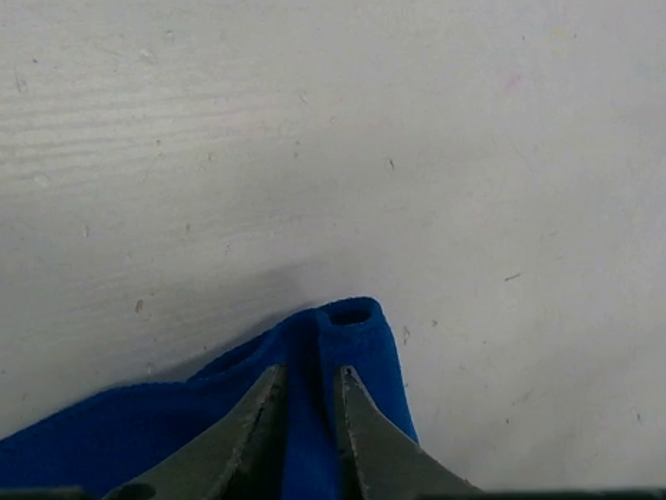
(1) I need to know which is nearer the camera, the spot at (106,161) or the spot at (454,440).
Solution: the spot at (106,161)
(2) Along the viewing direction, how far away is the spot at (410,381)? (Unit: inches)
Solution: around 8.6in
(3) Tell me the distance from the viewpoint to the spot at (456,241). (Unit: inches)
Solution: around 8.9in
